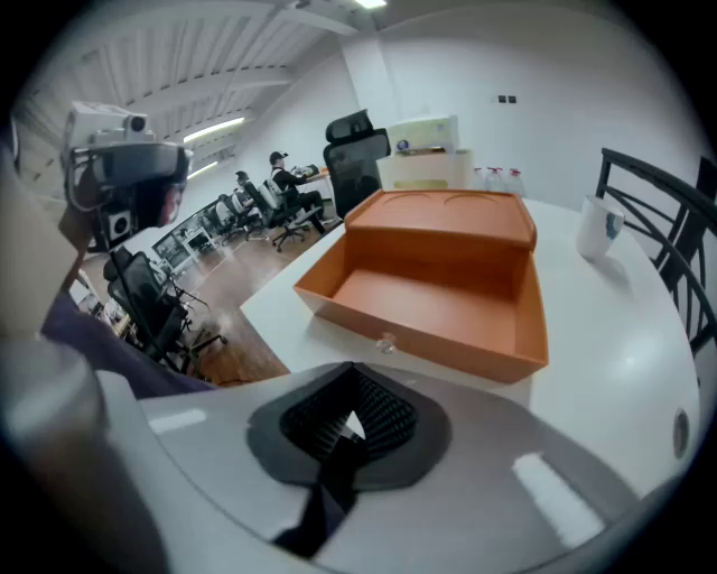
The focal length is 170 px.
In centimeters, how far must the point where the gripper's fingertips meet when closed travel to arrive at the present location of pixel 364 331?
6.8

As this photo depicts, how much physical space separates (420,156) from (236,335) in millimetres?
1842

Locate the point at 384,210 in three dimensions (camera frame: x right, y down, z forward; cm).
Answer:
(4.2, -11.8, 25.5)

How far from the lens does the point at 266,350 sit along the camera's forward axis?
119.2 cm

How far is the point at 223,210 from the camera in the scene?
3.182m

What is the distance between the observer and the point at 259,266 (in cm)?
224.1

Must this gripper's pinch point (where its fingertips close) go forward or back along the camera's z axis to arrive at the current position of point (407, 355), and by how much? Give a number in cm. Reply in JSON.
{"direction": "forward", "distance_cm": 4.9}

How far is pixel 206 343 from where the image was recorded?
1.266 meters

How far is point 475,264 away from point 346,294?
0.171m

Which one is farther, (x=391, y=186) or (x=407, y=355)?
(x=391, y=186)

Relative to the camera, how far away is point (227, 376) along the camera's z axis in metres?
1.071

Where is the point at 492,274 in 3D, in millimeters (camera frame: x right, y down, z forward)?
(165, -13, 177)

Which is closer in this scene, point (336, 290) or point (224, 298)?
point (336, 290)

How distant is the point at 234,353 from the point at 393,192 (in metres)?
1.671

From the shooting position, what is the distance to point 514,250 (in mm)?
141

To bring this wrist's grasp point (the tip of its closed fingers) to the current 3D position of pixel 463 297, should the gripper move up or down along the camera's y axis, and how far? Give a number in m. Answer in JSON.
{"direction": "up", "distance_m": 0.038}

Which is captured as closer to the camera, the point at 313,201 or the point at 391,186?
the point at 391,186

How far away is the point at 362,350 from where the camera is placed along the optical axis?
17.2 centimetres

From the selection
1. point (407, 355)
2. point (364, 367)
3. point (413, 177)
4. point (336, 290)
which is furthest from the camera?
point (413, 177)

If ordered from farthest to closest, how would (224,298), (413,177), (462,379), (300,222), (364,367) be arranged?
(224,298) → (300,222) → (413,177) → (462,379) → (364,367)

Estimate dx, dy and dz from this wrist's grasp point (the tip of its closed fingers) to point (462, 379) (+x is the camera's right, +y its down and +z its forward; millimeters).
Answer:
(98, 31, 18)

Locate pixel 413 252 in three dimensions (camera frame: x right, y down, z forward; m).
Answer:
(0.075, -0.043, 0.222)

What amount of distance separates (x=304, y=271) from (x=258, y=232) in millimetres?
3831

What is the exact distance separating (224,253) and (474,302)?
4468 millimetres

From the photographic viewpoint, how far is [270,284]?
1.027 ft

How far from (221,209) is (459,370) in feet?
16.015

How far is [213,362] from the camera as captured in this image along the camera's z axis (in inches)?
46.98
